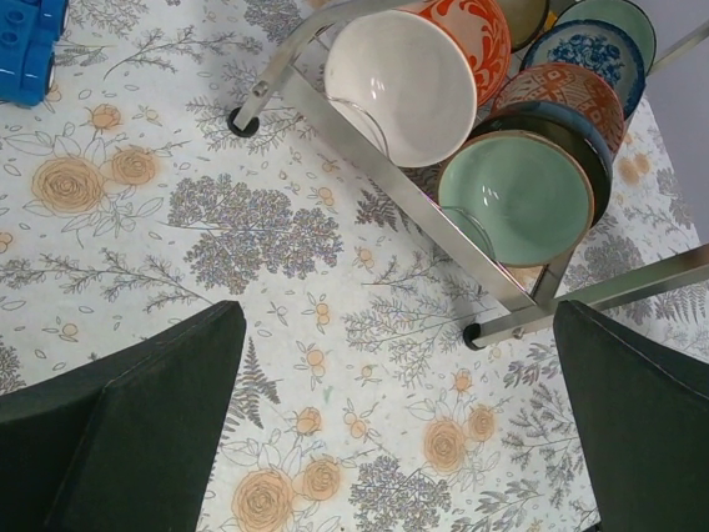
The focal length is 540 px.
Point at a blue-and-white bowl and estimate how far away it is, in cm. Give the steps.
Pixel: (588, 44)
Edge pixels: (541, 35), (644, 83)
Apparent size = √((644 - 541)² + (83 - 35)²) = 114 px
Real size ≈ 10.6 cm
Distance from the camera = focal length · real size / apparent size = 540 · 10.6 / 114 = 50.2 cm
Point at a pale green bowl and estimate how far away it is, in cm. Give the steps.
Pixel: (514, 181)
Edge pixels: (466, 144), (571, 249)
Apparent size = √((571 - 466)² + (249 - 144)²) = 148 px
Real size ≈ 11.7 cm
Distance from the camera = focal length · real size / apparent size = 540 · 11.7 / 148 = 42.7 cm
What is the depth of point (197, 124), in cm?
40.0
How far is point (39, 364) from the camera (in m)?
0.303
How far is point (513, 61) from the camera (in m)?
0.533
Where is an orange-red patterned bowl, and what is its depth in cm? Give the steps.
Pixel: (563, 83)
Edge pixels: (512, 79), (623, 119)
Apparent size = √((623 - 512)² + (119 - 79)²) = 118 px
Real size ≈ 10.1 cm
Distance from the camera = focal length · real size / apparent size = 540 · 10.1 / 118 = 46.2 cm
